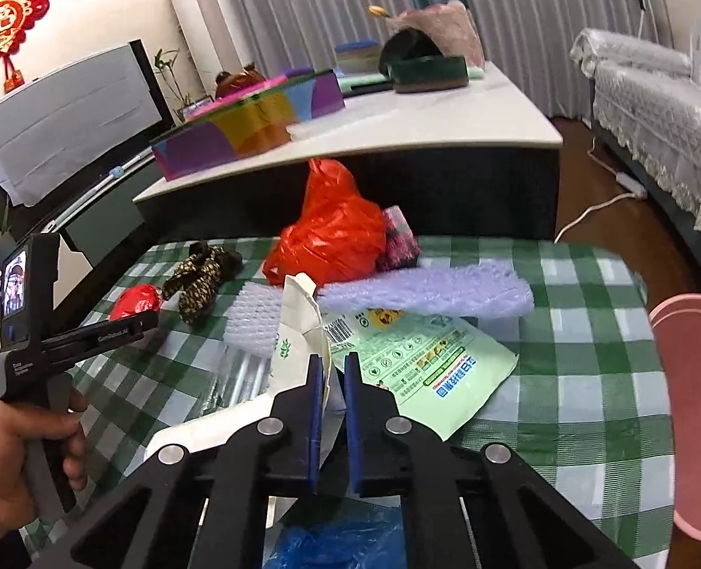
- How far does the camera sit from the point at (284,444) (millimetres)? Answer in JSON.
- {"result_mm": 74}
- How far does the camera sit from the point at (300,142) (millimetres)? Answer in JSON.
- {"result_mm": 346}
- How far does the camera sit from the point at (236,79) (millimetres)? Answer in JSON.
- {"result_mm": 438}
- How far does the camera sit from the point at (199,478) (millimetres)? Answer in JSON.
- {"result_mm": 61}
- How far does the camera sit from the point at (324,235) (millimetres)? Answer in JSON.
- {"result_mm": 219}
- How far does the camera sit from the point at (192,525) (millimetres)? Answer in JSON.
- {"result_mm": 53}
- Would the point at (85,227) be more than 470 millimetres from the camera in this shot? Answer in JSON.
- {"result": true}
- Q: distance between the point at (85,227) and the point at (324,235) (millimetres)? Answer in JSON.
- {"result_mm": 1299}
